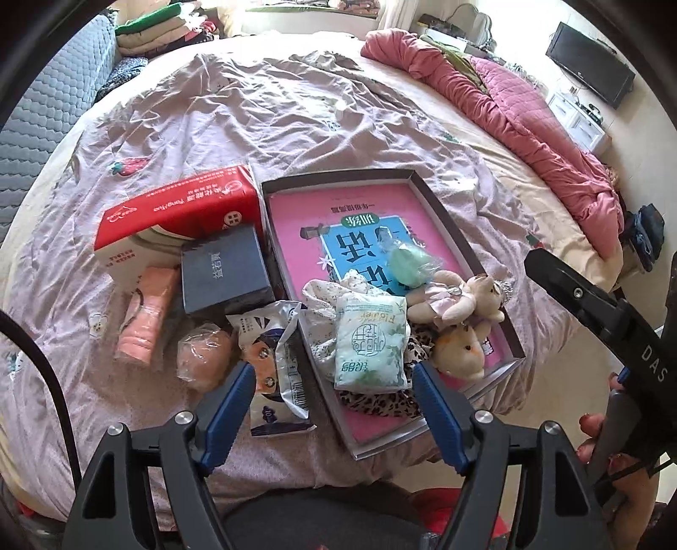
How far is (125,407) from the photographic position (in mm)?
175

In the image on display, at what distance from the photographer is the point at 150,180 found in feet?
0.996

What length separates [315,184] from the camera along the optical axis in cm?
30.9

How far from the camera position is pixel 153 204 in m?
0.192

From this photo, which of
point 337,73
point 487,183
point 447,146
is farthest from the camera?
point 337,73

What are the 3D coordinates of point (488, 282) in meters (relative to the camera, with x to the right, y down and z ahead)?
(0.150, -0.014, 0.224)

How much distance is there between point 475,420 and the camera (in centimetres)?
7.2

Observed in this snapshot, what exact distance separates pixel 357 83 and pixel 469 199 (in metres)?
0.456

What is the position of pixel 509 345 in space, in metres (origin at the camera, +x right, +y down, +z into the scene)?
(0.206, 0.059, 0.256)

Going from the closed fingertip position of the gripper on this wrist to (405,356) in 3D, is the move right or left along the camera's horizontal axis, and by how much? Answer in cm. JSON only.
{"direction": "right", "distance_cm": 6.1}

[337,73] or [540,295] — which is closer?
[540,295]

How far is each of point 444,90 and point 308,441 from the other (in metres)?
1.046

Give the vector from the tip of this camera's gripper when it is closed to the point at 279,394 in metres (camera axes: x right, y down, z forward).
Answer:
(-0.044, 0.042, 0.060)

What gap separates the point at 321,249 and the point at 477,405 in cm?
26.2

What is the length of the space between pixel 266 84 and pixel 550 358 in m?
0.845

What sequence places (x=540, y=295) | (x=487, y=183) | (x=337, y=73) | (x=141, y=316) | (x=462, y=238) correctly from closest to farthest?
(x=141, y=316) < (x=462, y=238) < (x=540, y=295) < (x=487, y=183) < (x=337, y=73)

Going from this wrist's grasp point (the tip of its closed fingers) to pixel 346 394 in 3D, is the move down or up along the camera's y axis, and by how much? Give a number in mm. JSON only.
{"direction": "down", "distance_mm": 48}

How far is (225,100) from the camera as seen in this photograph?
0.395 meters

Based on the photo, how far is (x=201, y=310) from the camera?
7.20 inches

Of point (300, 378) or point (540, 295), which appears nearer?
point (300, 378)

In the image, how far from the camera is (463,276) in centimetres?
30.1

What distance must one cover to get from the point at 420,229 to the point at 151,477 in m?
0.419

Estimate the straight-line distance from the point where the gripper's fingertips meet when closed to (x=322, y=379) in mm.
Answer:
85

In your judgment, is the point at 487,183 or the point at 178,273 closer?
the point at 178,273

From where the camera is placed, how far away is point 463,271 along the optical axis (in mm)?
304

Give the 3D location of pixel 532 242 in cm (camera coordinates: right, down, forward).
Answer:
(35.6, -9.7, 36.5)

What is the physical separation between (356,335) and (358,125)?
40.9cm
